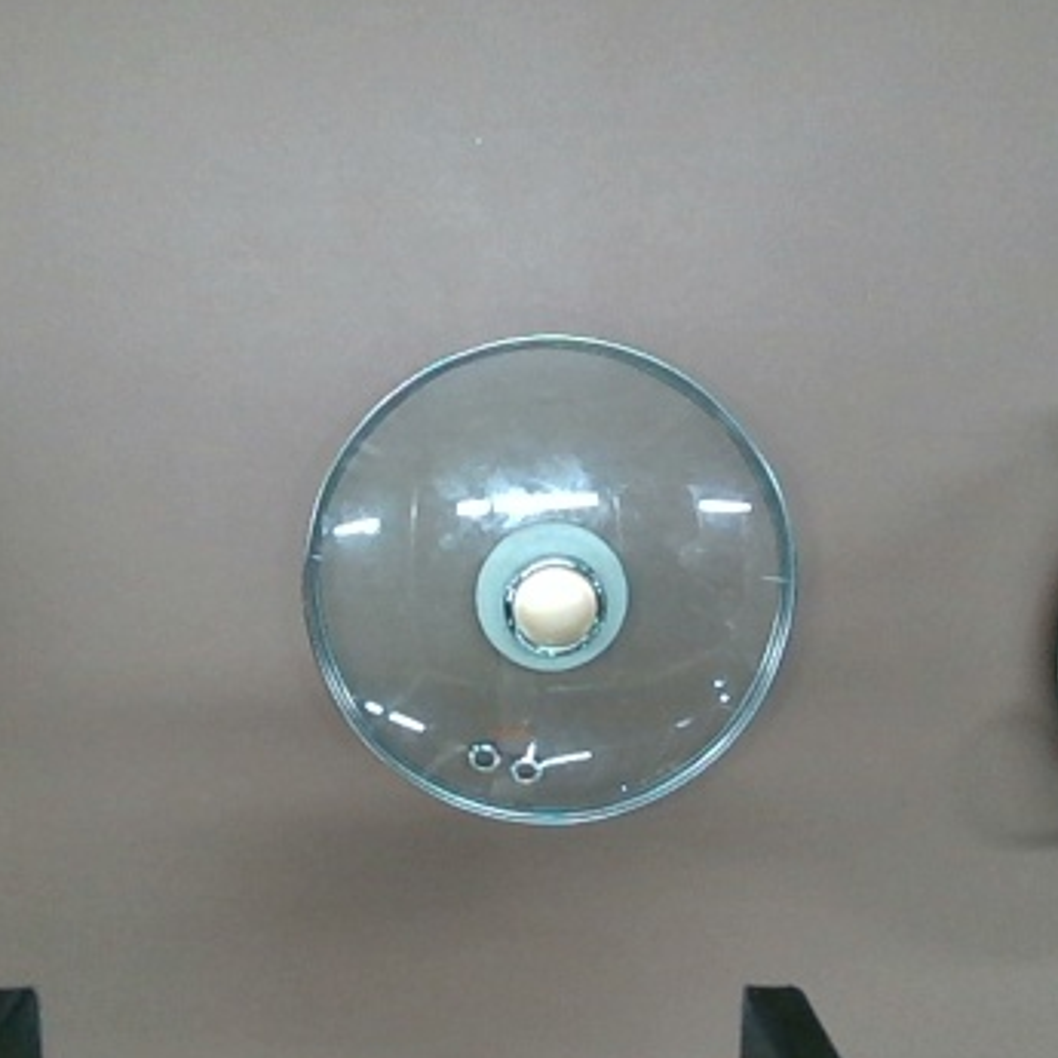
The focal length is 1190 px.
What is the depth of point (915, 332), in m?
0.57
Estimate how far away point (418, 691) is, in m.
0.59
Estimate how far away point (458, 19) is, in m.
0.55
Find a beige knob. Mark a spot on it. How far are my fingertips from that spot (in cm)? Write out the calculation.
Where the fingertips would meet: at (395, 1014), depth ≈ 16.4 cm
Beige knob: at (553, 605), depth ≈ 53.0 cm
Ahead = object depth − fingertip depth = 53.0 − 16.4 = 36.6 cm
Right of the fingertips ≈ 4.8 cm
Down from the fingertips ≈ -4.4 cm
Total distance = √(ahead² + right² + down²) = √(36.6² + 4.8² + (-4.4)²) = 37.2 cm
